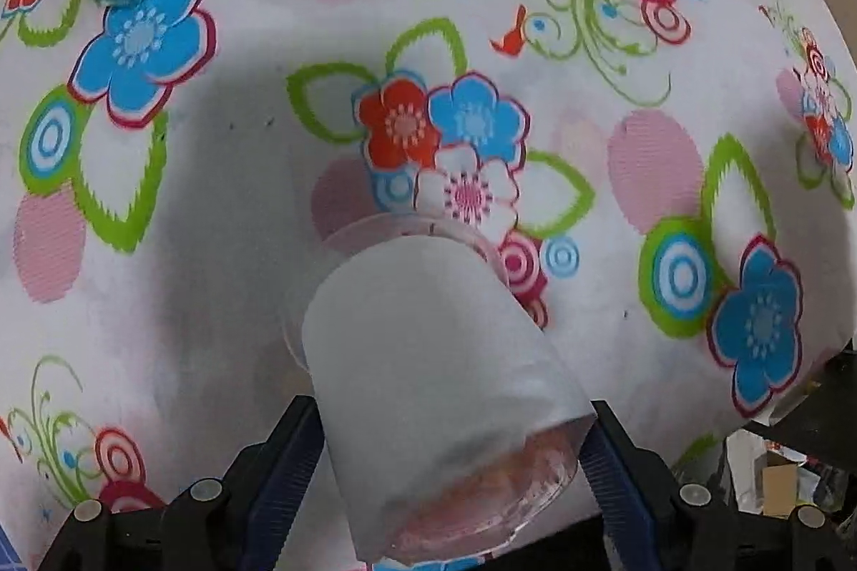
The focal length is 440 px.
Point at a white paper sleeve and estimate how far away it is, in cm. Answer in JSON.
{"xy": [436, 368], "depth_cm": 9.2}
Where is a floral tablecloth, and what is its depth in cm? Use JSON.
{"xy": [228, 232], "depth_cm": 15.7}
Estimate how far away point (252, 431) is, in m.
0.160
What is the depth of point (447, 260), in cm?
11.2
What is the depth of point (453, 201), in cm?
16.8
